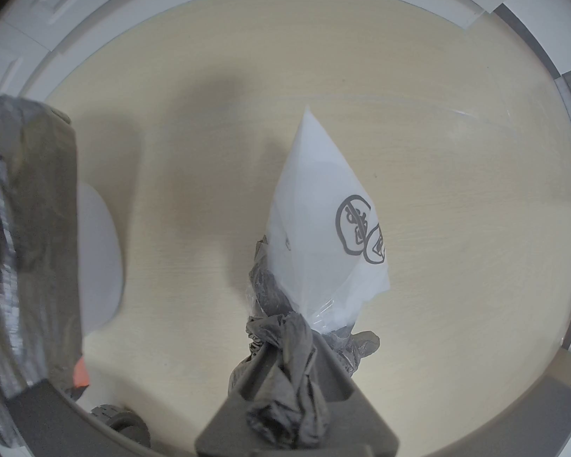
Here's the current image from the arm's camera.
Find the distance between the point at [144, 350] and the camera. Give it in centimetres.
approximately 16.1 centimetres
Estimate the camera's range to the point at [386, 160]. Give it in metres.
approximately 0.157 metres
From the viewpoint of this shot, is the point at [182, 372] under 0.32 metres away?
yes
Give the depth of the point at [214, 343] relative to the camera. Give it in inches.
approximately 6.4 inches
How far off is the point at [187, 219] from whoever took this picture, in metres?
approximately 0.158 metres
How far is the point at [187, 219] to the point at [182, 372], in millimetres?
approximately 183 millimetres
